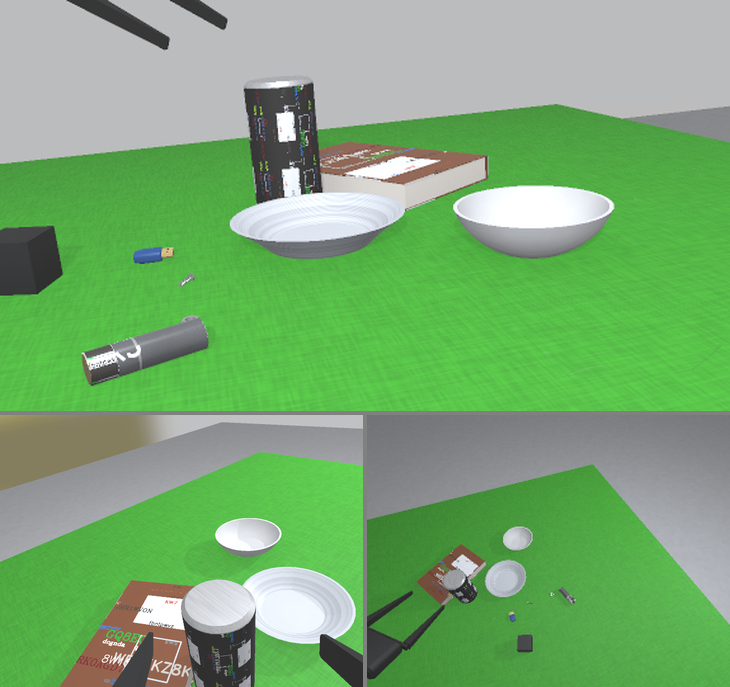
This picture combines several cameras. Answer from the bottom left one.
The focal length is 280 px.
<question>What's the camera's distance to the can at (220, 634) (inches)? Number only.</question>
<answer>8.8</answer>
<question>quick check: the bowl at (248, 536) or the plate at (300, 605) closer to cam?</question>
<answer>plate</answer>
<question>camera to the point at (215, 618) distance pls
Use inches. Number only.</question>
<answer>9.1</answer>
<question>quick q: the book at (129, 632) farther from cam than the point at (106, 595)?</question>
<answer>No.</answer>
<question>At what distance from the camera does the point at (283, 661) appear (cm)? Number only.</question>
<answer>32.3</answer>
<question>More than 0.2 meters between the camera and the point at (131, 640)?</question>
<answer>Yes.</answer>
